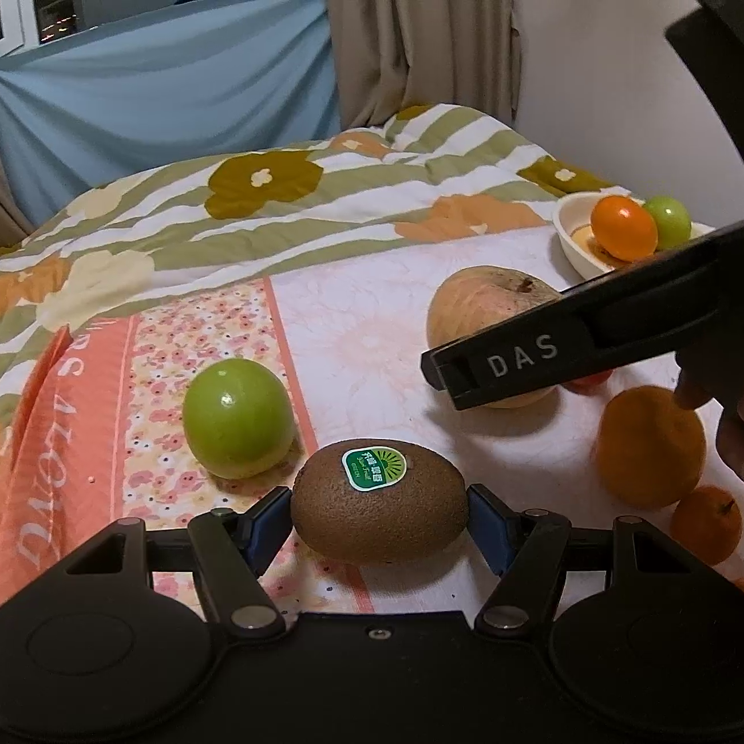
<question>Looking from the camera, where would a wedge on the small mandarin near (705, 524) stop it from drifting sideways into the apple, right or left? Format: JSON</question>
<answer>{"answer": "left"}</answer>
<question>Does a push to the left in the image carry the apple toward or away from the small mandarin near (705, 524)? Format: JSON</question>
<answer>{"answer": "away from"}</answer>
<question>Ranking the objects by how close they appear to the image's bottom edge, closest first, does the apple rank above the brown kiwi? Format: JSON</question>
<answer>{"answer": "no"}</answer>
